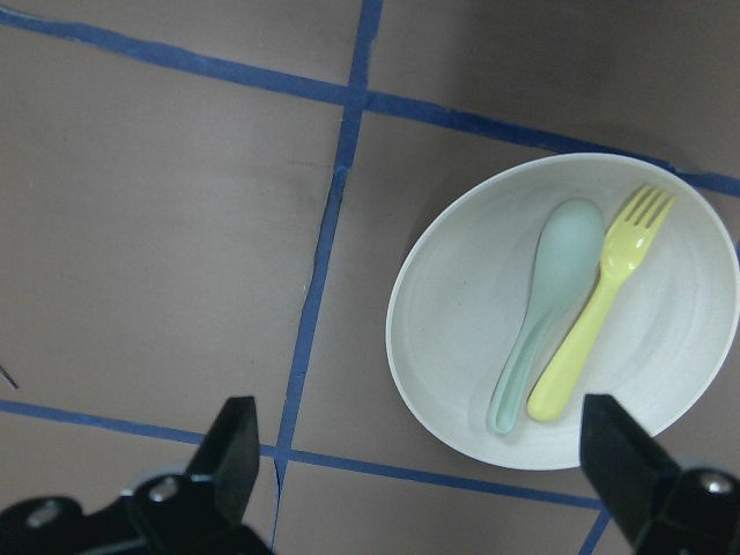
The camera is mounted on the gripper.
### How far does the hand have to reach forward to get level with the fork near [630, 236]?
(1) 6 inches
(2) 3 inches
(1)

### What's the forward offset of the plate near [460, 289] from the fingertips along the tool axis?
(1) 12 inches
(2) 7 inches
(2)

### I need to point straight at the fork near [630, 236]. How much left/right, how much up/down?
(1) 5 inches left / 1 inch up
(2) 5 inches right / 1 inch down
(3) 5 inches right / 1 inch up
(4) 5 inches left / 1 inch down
(3)

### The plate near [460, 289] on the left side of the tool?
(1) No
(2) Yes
(1)

